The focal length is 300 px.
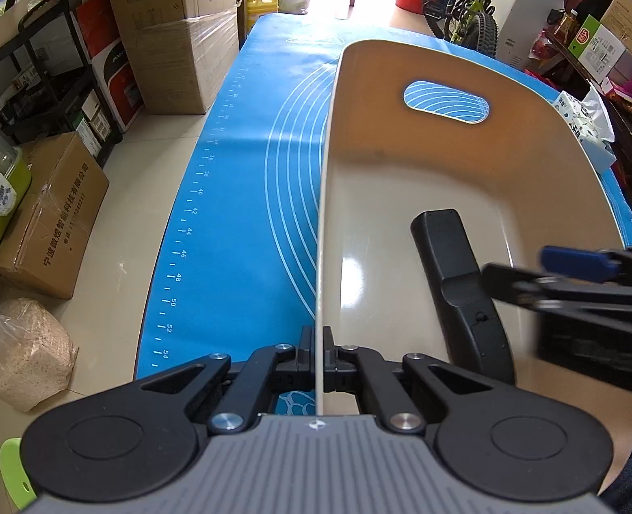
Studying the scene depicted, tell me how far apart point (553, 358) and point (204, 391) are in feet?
0.38

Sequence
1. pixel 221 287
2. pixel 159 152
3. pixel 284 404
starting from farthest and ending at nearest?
pixel 159 152 → pixel 221 287 → pixel 284 404

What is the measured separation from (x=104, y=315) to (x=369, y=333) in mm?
708

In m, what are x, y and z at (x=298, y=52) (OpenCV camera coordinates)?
(-0.025, -0.284, 0.353)

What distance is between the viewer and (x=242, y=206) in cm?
24.4

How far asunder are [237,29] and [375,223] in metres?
1.14

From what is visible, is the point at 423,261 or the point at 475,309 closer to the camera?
the point at 475,309

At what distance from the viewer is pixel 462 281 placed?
215mm

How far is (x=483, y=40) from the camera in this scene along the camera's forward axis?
48.0 centimetres

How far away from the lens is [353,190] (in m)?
0.26

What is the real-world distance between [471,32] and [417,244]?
78.1cm

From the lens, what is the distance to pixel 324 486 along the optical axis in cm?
3.9

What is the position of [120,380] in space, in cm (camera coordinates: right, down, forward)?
(-46.2, 29.0, 56.5)

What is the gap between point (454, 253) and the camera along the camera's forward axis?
22.6cm

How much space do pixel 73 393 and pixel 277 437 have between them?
839mm

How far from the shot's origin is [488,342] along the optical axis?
7.48 inches

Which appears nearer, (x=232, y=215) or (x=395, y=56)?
(x=395, y=56)

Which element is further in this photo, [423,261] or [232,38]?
[232,38]

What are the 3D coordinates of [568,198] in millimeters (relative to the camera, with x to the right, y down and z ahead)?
(204, -48, 180)

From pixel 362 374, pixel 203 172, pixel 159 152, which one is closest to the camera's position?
pixel 362 374

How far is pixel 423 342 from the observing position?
0.685 feet

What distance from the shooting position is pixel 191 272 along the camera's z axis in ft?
0.72
